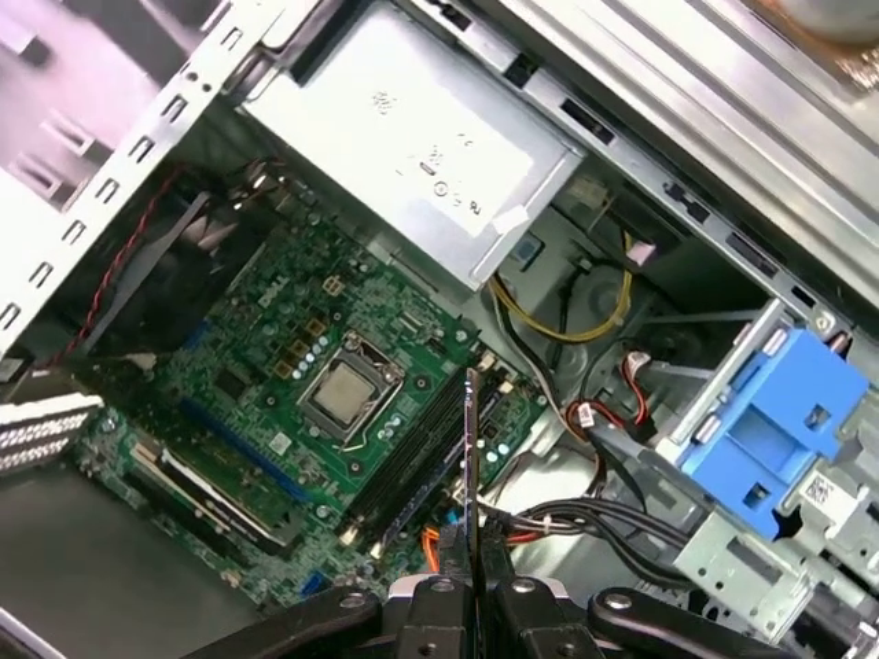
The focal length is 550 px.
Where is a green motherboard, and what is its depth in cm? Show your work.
Position in the image: (289, 445)
Edges: (187, 547), (409, 282)
Apparent size = √((409 − 187)² + (547 − 282)²) = 346 px
Physical size ≈ 24.3 cm
Distance from the camera = focal length × physical size / apparent size = 550 × 24.3 / 346 = 38.6 cm
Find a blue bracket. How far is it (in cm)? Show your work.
Position in the image: (786, 408)
Edges: (721, 502), (833, 353)
Apparent size = √((833 − 721)² + (502 − 353)²) = 186 px
Physical size ≈ 8.0 cm
Distance from the camera = focal length × physical size / apparent size = 550 × 8.0 / 186 = 23.7 cm
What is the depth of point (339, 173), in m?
0.240
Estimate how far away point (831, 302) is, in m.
0.234
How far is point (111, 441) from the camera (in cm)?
37.9
